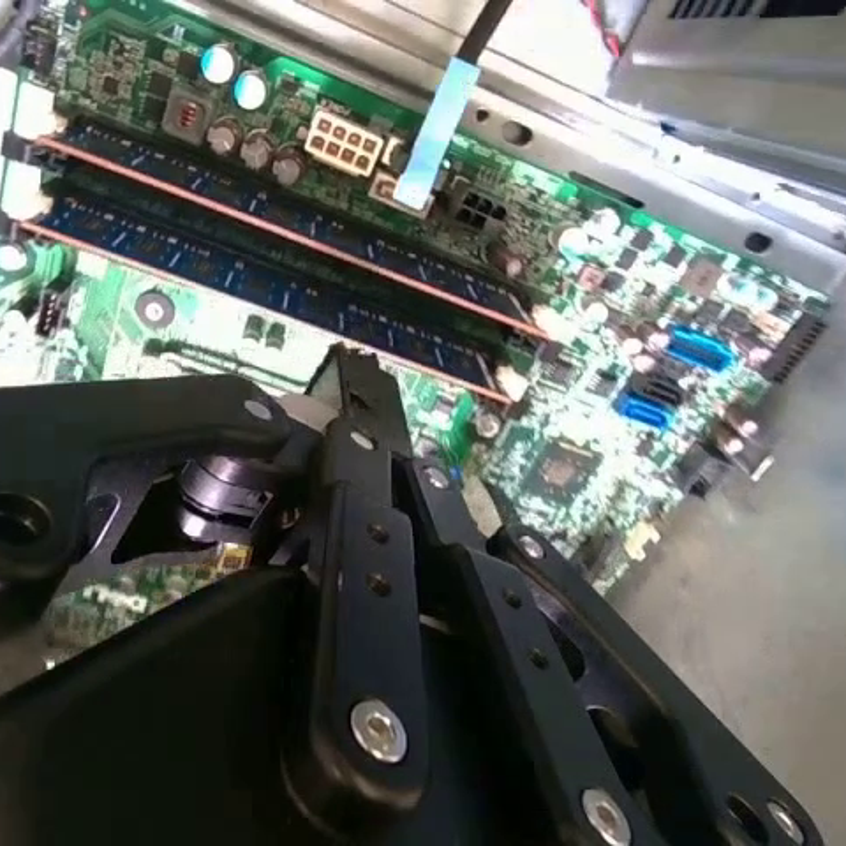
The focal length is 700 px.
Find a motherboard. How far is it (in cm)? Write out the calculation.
Pixel: (586, 353)
Opposite edges: (5, 170), (756, 419)
Size in pixels = √((756 − 5)² + (419 − 170)²) = 791 px
True size ≈ 24.1 cm
Distance from the camera = focal length × true size / size in pixels = 700 × 24.1 / 791 = 21.3 cm
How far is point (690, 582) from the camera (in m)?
0.239
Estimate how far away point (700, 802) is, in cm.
7.7
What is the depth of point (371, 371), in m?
0.154
